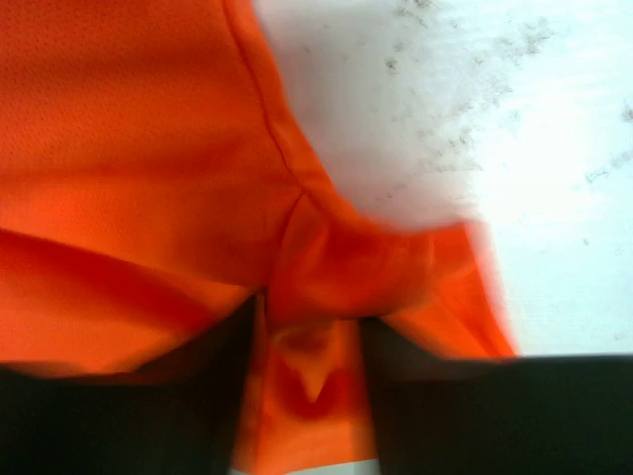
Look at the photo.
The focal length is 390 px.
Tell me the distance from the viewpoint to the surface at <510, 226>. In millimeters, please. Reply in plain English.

The z-distance from the camera to the surface at <510, 226> is 128 mm.

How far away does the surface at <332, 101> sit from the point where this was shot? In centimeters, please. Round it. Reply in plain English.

The depth of the surface at <332, 101> is 11 cm.

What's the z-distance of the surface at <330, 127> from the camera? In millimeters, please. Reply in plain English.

The estimated depth of the surface at <330, 127> from the camera is 119 mm.

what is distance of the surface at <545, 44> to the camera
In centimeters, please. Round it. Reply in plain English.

From where the picture was taken, the surface at <545, 44> is about 10 cm away.

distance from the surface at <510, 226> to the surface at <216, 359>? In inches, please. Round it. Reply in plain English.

A straight line from the surface at <510, 226> to the surface at <216, 359> would be 4 in long.

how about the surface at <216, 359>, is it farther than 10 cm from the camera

no

